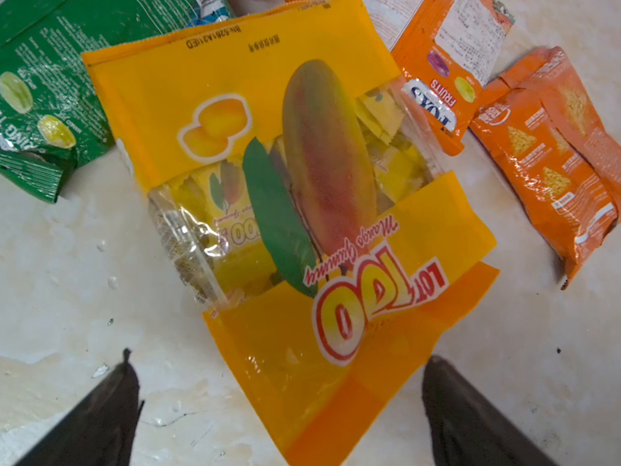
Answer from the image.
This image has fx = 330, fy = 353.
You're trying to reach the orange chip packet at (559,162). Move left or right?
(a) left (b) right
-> b
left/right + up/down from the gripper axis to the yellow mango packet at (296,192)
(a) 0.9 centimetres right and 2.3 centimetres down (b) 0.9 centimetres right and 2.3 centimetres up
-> b
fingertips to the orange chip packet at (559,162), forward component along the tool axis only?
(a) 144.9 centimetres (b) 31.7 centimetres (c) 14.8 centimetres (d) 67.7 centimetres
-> c
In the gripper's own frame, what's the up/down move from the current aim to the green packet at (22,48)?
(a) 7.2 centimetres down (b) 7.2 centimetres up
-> b
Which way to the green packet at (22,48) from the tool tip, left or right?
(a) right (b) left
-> b
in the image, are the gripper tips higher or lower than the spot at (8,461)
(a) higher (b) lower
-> a
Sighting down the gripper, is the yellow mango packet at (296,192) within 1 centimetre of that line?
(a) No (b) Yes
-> a
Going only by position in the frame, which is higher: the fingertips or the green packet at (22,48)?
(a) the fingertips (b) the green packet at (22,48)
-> b
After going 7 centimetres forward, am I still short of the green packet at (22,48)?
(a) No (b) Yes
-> b
